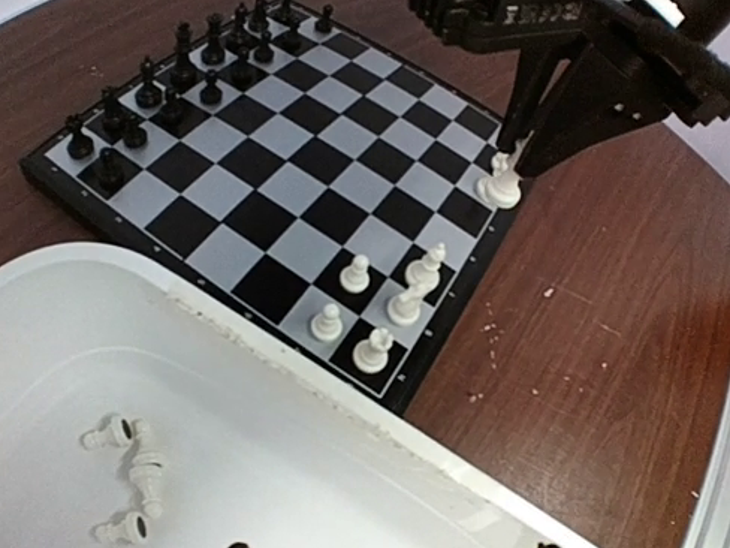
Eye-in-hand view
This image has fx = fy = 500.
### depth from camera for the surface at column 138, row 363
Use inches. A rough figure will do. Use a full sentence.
From where the picture was taken, the surface at column 138, row 363 is about 9 inches away.

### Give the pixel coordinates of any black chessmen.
column 183, row 74

